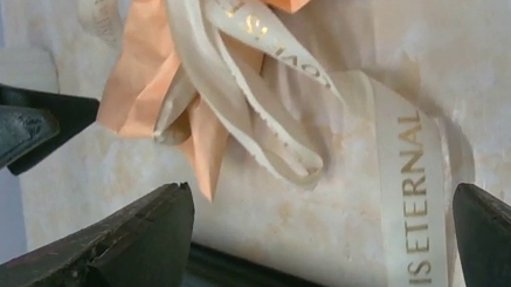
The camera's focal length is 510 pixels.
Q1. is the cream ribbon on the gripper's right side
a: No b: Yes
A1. a

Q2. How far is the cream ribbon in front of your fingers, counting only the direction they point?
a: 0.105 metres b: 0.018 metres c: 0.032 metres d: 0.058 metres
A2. a

